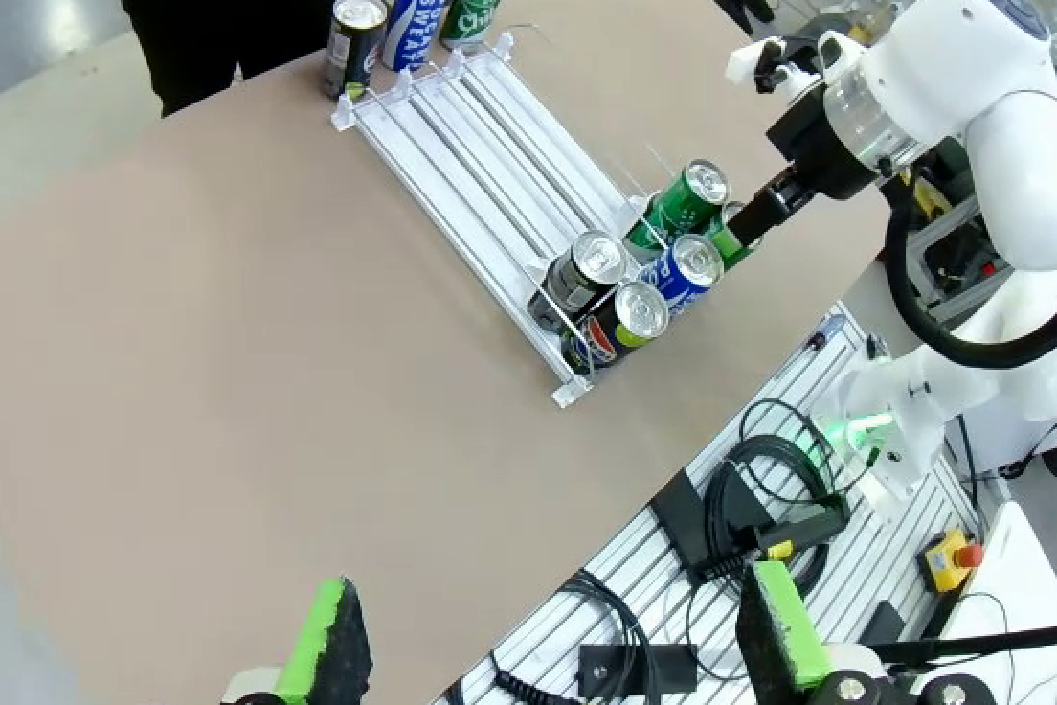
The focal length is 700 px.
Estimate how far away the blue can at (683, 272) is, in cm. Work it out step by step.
Real size ≈ 6.0 cm
Edges: (661, 292), (711, 248)
Apparent size = sqrt((711 - 661)^2 + (292 - 248)^2) = 67 px
Distance = focal length * real size / apparent size = 700 * 6.0 / 67 = 62.7 cm
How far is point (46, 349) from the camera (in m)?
0.510
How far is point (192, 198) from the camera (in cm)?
59.4
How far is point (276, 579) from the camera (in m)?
0.526
